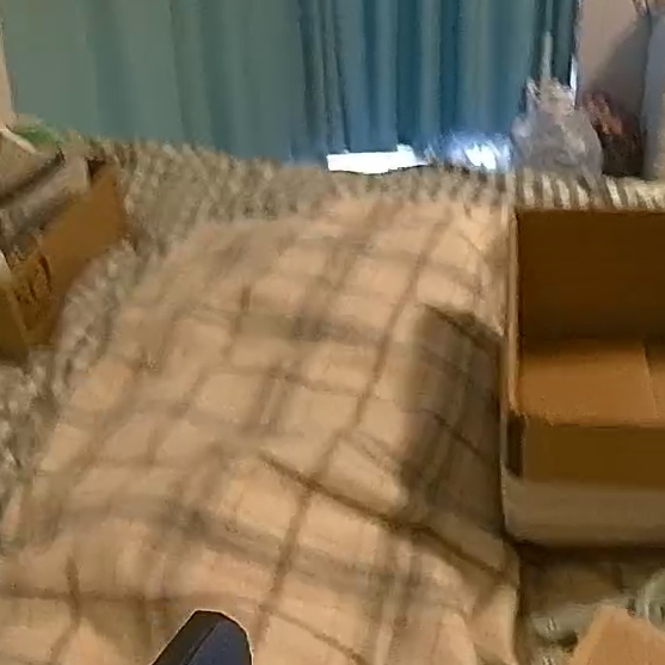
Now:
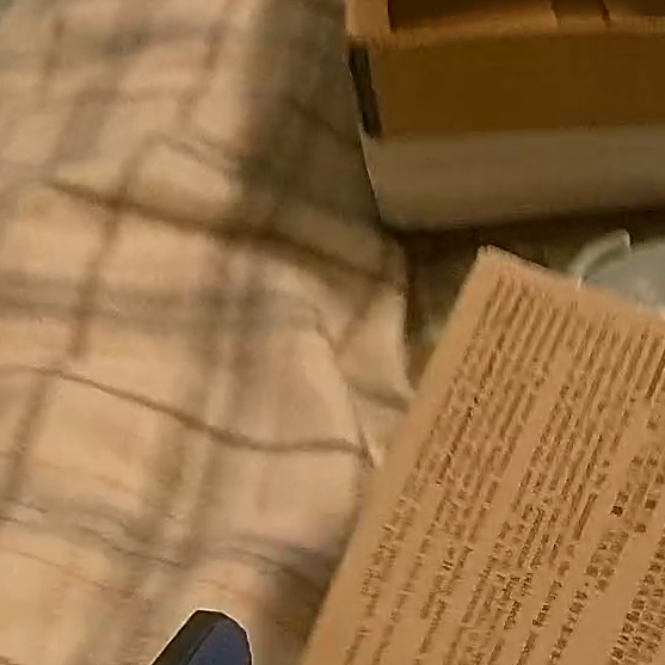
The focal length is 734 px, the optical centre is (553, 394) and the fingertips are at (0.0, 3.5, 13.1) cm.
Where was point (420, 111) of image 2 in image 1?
[552, 466]
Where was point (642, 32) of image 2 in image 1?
out of view
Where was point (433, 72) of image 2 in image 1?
[565, 442]
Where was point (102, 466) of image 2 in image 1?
out of view
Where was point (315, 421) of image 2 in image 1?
out of view
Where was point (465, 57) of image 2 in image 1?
[590, 436]
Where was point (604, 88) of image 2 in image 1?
out of view
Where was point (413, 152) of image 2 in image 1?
[542, 491]
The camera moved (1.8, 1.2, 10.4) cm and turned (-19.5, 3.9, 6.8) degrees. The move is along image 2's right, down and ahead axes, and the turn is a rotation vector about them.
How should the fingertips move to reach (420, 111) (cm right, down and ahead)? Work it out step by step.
Same point in image 1: (552, 466)
Lens distortion: too large to triangulate
Depth by eye ≈ 22.1 cm
Right of the camera ≈ -4.3 cm
Down from the camera ≈ -9.1 cm
Offset = (right, down, depth) - fingertips = (-4.3, -9.1, 22.1) - (0.0, 3.5, 13.1) = (-4.3, -12.6, 9.0) cm
Between the fingers? no
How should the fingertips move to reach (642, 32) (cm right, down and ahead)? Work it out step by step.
Same point in image 1: out of view, so can't triangulate
Depth by eye ≈ 20.2 cm
Right of the camera ≈ 2.7 cm
Down from the camera ≈ -11.0 cm
Offset = (right, down, depth) - fingertips = (2.7, -11.0, 20.2) - (0.0, 3.5, 13.1) = (2.7, -14.5, 7.1) cm
Between the fingers? no
